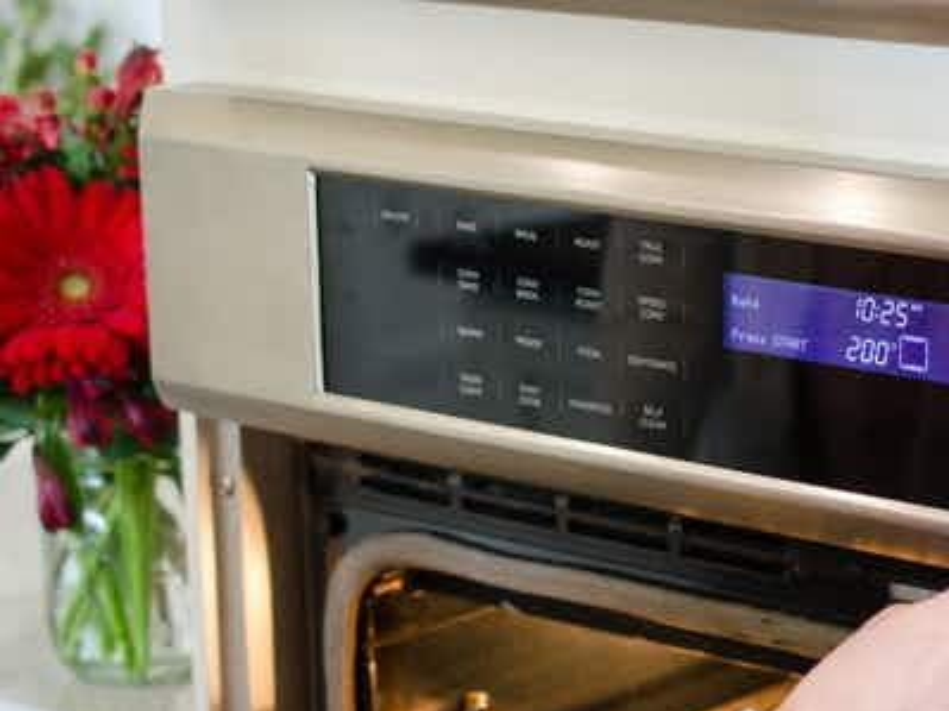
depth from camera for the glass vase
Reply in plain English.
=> Estimated at 2.34 m.
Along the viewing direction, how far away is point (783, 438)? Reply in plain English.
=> Maybe 1.71 m.
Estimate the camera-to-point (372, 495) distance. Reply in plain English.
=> About 1.91 m from the camera.
